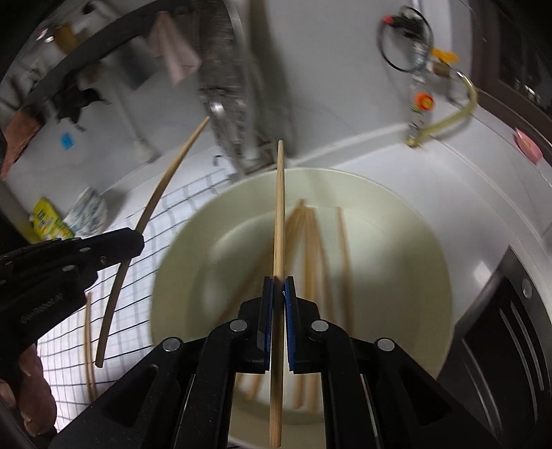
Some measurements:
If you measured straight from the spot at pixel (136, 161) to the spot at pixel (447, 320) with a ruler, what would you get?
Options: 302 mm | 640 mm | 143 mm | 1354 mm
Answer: 640 mm
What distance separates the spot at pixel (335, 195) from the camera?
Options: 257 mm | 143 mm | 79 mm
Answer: 257 mm
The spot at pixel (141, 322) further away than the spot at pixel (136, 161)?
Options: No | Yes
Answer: No
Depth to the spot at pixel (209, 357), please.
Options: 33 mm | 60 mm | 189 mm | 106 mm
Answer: 60 mm
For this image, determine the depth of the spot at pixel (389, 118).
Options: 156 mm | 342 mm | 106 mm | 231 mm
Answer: 342 mm
